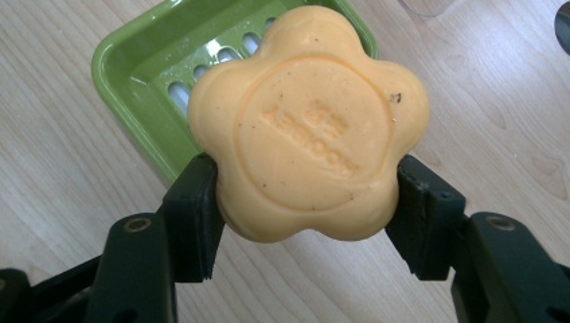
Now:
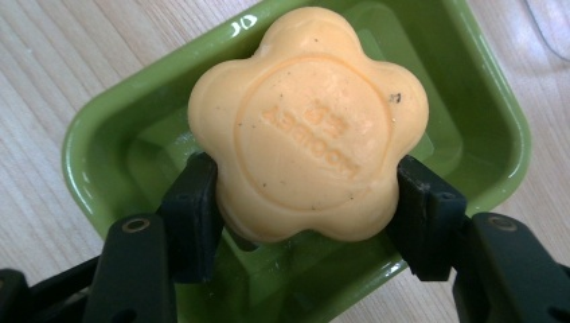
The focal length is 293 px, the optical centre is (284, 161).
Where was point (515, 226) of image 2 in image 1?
on the gripper
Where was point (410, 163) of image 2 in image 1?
on the gripper
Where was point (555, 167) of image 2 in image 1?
[428, 85]
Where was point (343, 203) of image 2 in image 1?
moved
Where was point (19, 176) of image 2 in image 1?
[55, 111]
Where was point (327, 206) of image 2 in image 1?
moved
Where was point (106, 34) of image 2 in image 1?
[110, 17]
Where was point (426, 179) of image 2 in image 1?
on the gripper
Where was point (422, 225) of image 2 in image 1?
on the gripper
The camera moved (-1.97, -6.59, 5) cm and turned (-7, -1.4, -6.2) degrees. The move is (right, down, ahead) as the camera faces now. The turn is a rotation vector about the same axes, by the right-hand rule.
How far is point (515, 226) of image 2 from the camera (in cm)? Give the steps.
In image 1: it moves with the camera, so can't triangulate
Depth ≈ 6.3 cm
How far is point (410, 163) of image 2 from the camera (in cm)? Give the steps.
In image 1: it moves with the camera, so can't triangulate
Depth ≈ 8.3 cm
